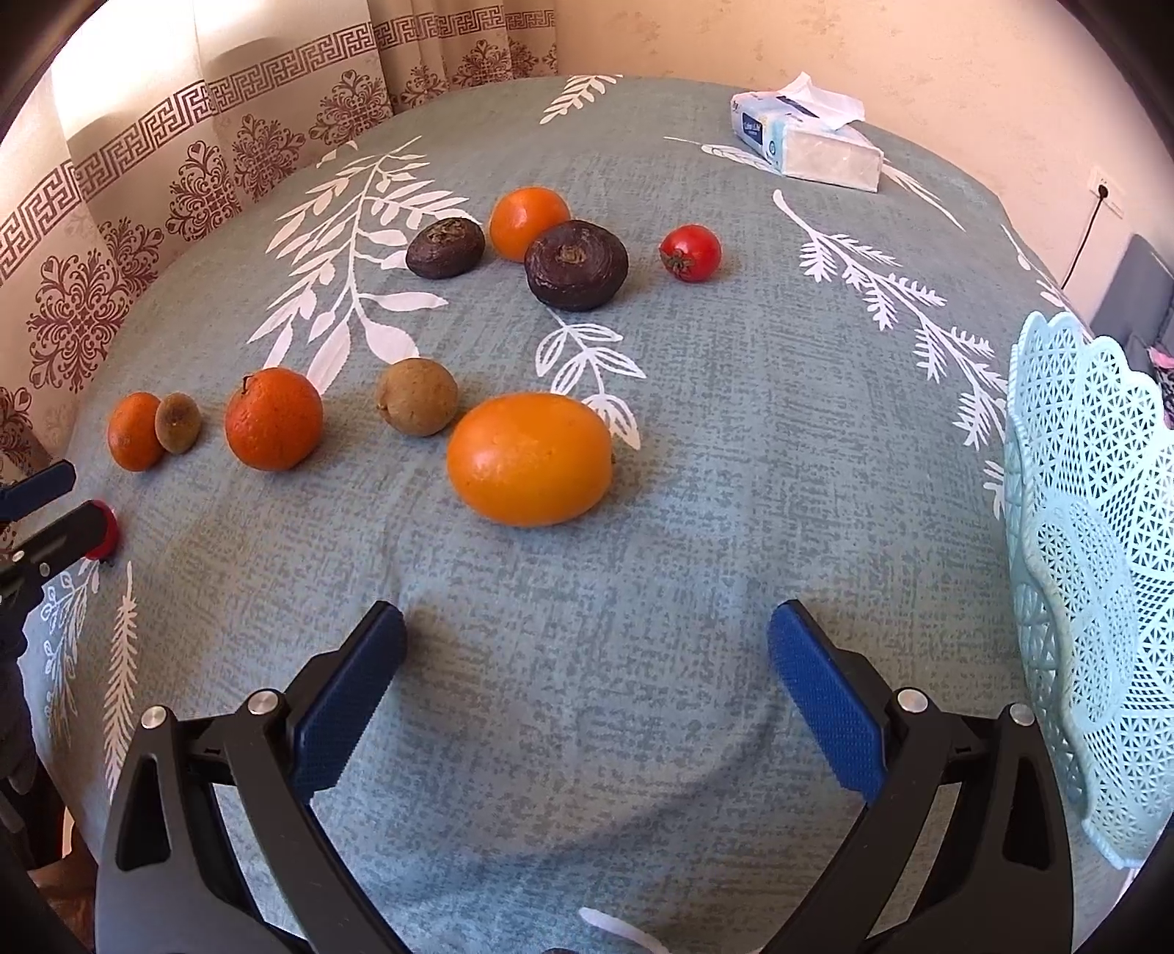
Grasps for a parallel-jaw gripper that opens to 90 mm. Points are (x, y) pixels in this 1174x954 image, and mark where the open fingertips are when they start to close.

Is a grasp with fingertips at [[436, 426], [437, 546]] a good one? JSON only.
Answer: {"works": false, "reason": "finger_hits_object"}

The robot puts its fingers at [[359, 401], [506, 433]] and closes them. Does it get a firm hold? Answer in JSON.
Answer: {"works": false, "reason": "blocked"}

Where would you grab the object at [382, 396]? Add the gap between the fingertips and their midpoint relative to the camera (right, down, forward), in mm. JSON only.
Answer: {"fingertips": [[351, 416], [501, 401]], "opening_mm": 57, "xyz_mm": [-54, -25, 145]}

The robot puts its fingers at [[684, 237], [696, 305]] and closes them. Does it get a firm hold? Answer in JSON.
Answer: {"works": true}

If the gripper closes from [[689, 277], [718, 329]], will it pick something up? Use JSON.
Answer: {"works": false, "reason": "finger_hits_object"}

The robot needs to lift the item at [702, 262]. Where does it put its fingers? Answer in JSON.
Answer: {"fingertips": [[648, 275], [736, 277]]}

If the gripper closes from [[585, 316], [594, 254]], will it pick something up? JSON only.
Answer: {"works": true}

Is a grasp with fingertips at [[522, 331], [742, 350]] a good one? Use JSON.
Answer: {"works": false, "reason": "misses"}

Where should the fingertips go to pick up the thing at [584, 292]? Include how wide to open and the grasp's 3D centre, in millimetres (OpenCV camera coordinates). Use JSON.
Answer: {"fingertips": [[497, 310], [641, 255]], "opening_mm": 72, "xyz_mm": [-3, -85, 177]}

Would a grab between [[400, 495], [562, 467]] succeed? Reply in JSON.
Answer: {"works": false, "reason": "finger_hits_object"}

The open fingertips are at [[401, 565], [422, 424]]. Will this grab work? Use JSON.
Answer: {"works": false, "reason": "misses"}

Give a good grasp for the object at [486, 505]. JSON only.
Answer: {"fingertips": [[390, 510], [677, 448]]}

